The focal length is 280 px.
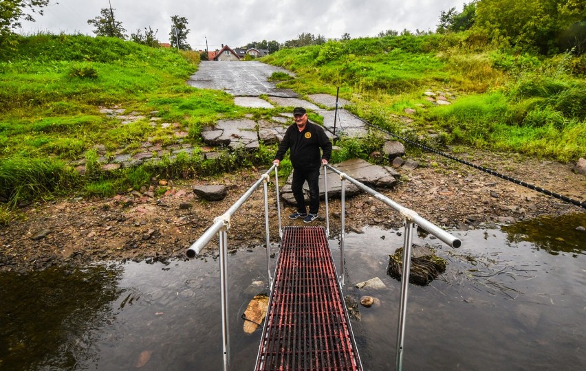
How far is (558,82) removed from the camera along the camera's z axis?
8.96 meters

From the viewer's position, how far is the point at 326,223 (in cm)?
463

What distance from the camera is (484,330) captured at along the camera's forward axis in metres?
2.91

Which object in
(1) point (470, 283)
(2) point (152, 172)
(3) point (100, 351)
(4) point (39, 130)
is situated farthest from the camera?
(4) point (39, 130)

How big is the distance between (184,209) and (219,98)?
21.7ft

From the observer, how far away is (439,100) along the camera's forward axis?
10523mm

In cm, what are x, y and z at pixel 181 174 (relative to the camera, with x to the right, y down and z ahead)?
(-239, -24, 607)

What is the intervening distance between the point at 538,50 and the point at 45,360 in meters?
20.0

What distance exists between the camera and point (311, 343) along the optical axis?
7.80 feet

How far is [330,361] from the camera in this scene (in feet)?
7.19

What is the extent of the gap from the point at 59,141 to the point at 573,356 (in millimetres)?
9142

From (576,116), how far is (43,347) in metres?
12.3

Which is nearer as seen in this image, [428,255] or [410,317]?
[410,317]

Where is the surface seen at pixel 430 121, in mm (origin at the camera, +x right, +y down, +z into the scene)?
(4362, -2034, 8961)

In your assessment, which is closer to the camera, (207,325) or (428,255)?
(207,325)

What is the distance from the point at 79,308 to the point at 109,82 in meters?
10.4

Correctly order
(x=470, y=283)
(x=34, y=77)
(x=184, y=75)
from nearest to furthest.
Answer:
1. (x=470, y=283)
2. (x=34, y=77)
3. (x=184, y=75)

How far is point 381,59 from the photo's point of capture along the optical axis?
1659 cm

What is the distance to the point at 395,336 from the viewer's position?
2.86m

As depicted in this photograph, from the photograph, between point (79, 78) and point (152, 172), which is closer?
point (152, 172)

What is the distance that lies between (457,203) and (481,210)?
393 mm

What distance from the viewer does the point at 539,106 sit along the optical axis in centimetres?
847

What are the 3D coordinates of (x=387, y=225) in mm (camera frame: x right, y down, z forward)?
(1608, 672, 4816)
